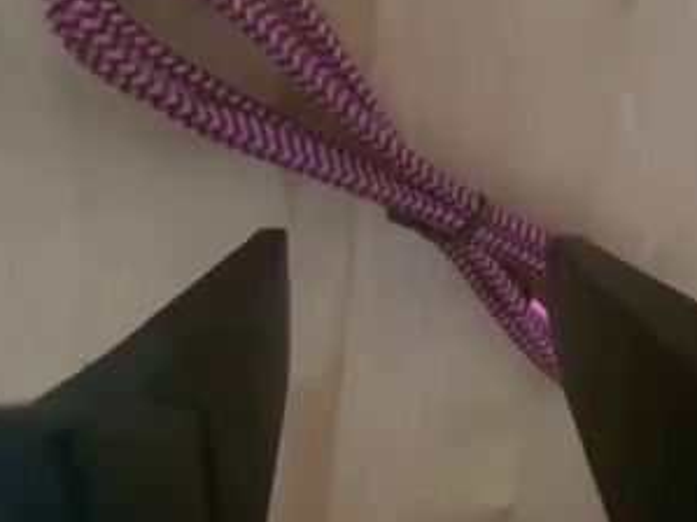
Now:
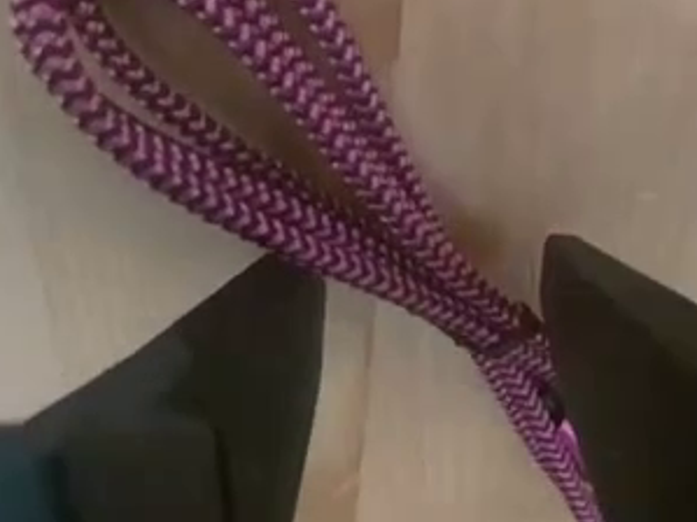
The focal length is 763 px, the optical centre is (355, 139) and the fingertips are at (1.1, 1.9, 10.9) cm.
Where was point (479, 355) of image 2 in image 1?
[447, 244]
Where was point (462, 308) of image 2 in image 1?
[429, 199]
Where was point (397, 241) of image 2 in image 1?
[366, 147]
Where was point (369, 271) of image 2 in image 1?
[347, 173]
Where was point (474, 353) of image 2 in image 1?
[442, 243]
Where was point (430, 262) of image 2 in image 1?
[395, 161]
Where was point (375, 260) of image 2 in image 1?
[351, 166]
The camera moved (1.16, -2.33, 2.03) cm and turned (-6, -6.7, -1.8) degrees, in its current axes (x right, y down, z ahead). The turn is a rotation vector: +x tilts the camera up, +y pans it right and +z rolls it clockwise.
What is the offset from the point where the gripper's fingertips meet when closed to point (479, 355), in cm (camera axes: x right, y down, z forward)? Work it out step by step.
Match in image 1: (447, 244)
Lens distortion: small
Corrected for the turn = (447, 244) rotated by (6, 6.7, 1.8) degrees = (536, 169)
Shift in y = 169 - 355 = -186 px
Pixels from centre = 169 - 139 = 30 px
Depth = (focal length * move down - pixels from centre * move ahead) / shift = (763 * (-2.33) - 30 * 2.03) / (-186) = (-1777.79 - 60.9) / (-186) = -1838.69 / (-186) = 9.9 cm
Right of the camera = (x - centre x) * depth / focal length = (479 - 355) * 9.9 / 763 = 1.6 cm
Down from the camera = (y - centre y) * depth / focal length = (355 - 139) * 9.9 / 763 = 2.8 cm
Offset = (right, down, depth) - fingertips = (1.6, 2.8, 9.9) - (1.1, 1.9, 10.9) = (0.5, 0.9, -1.0) cm
If I closed now, would that point be between the fingertips? yes
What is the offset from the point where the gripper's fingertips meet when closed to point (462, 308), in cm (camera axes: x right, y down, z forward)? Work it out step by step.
Match in image 1: (429, 199)
Lens distortion: small
Corrected for the turn = (429, 199) rotated by (6, 6.7, 1.8) degrees = (520, 123)
Shift in y = 123 - 308 = -185 px
Pixels from centre = 123 - 139 = -16 px
Depth = (focal length * move down - pixels from centre * move ahead) / shift = (763 * (-2.33) - (-16) * 2.03) / (-185) = (-1777.79 - (-32.48)) / (-185) = -1745.31 / (-185) = 9.4 cm
Right of the camera = (x - centre x) * depth / focal length = (462 - 355) * 9.4 / 763 = 1.3 cm
Down from the camera = (y - centre y) * depth / focal length = (308 - 139) * 9.4 / 763 = 2.1 cm
Offset = (right, down, depth) - fingertips = (1.3, 2.1, 9.4) - (1.1, 1.9, 10.9) = (0.2, 0.2, -1.5) cm
If I closed now, would that point be between the fingertips? yes
